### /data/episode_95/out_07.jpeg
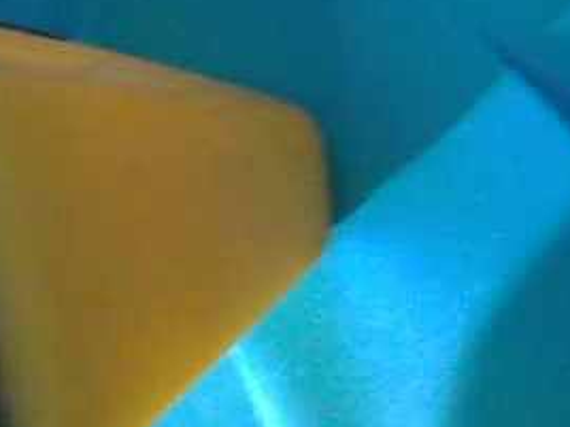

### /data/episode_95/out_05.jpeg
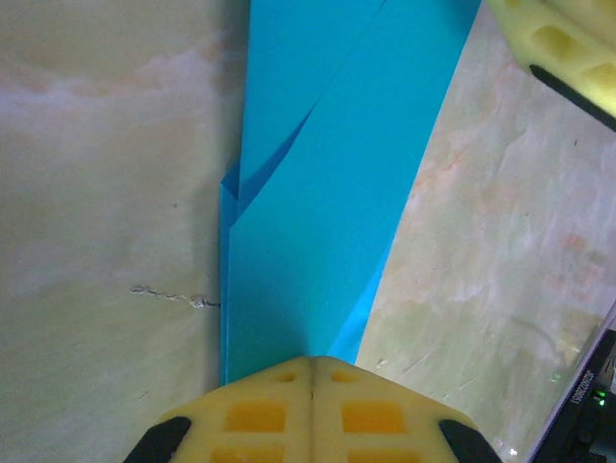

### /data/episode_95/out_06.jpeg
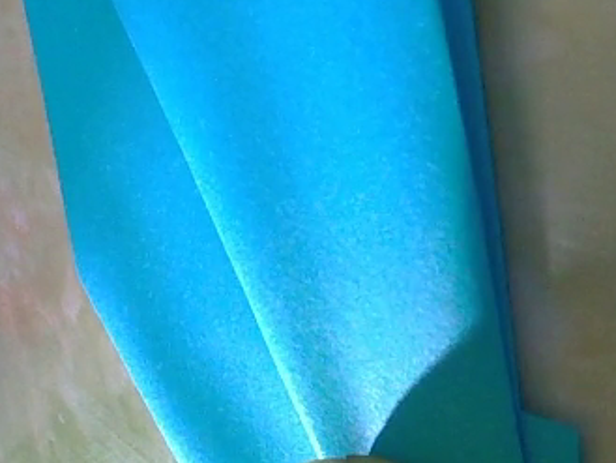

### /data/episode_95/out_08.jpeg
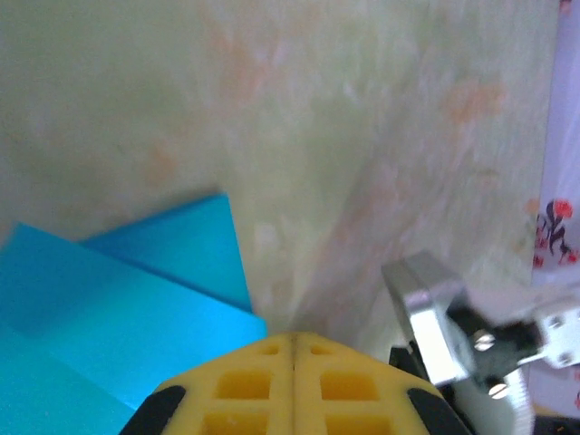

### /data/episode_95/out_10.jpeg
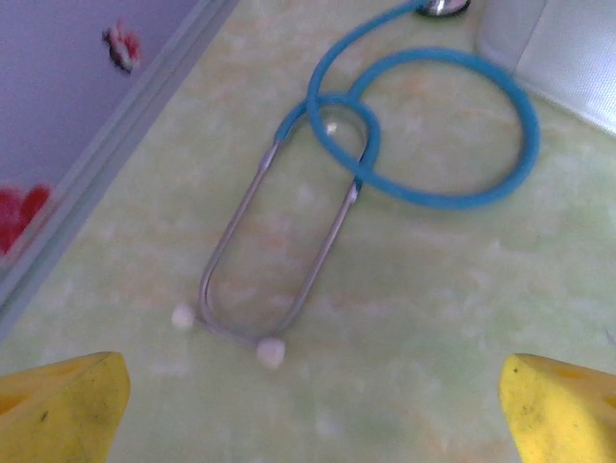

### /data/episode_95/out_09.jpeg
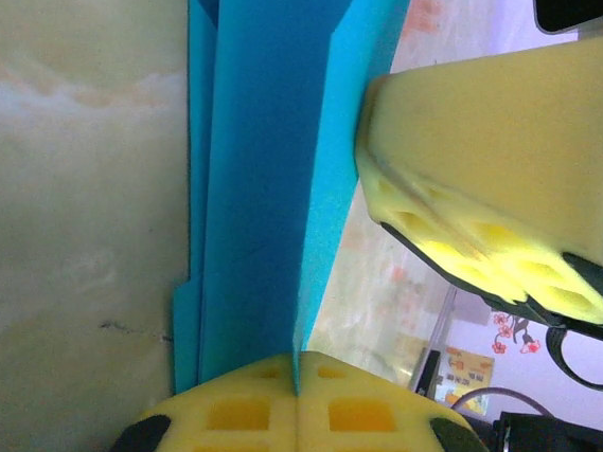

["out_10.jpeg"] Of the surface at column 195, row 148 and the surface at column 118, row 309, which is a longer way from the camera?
The surface at column 195, row 148, by depth.
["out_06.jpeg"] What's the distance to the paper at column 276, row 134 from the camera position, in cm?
8.6 centimeters, roughly.
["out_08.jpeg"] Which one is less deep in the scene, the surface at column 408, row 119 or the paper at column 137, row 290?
The paper at column 137, row 290 is closer to the camera.
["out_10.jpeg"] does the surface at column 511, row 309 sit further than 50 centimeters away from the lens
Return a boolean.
false
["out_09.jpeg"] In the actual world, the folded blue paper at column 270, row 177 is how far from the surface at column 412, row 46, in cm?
I get 15.1 centimeters.
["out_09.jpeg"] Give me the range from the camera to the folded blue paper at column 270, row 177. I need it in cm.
The folded blue paper at column 270, row 177 sits about 6.3 centimeters away.
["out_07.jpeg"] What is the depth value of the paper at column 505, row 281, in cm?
It's about 7.8 centimeters away.
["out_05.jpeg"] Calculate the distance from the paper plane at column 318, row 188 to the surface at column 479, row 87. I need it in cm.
I get 7.6 centimeters.
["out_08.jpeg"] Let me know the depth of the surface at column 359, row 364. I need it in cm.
Depth: 7.2 centimeters.
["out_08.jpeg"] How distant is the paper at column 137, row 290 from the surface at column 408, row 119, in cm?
Around 19.0 centimeters.
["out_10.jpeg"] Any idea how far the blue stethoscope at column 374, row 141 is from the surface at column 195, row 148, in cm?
~12.7 centimeters
